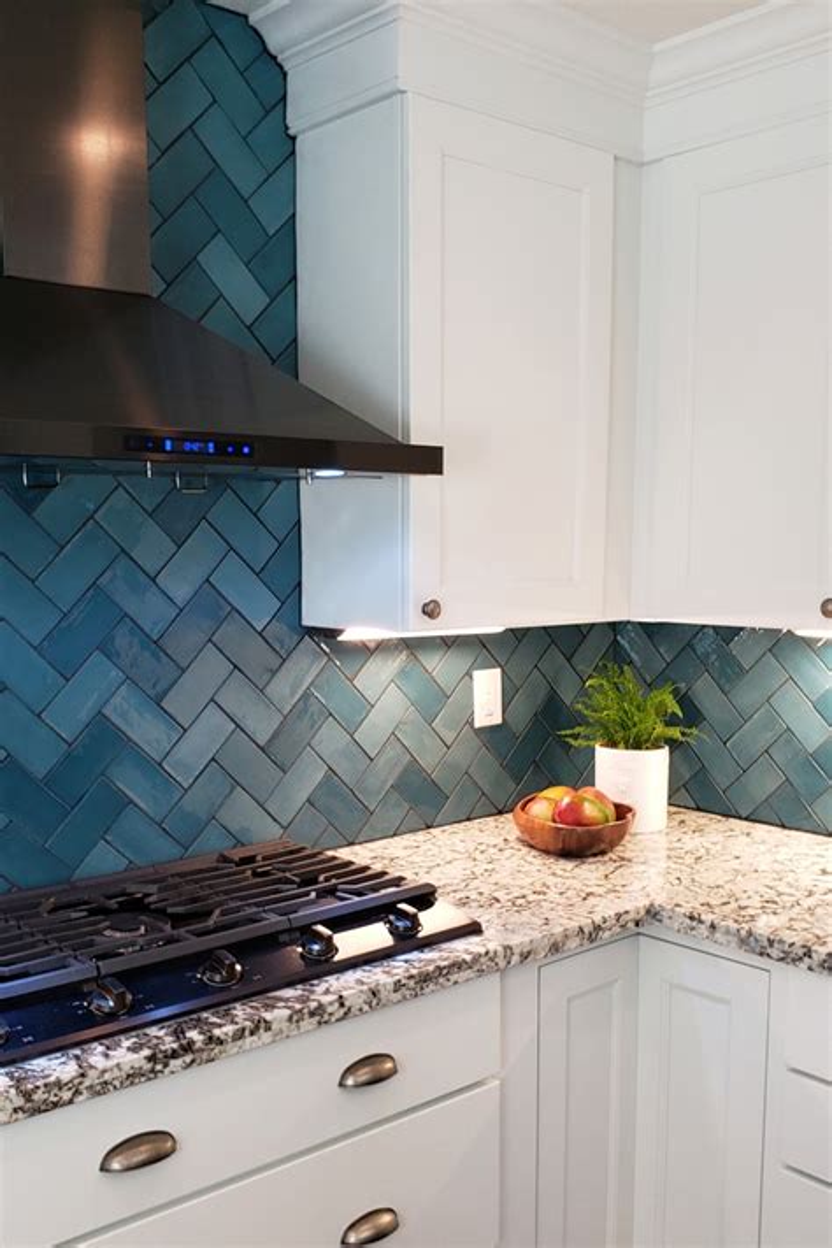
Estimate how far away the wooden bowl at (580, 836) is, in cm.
220.9
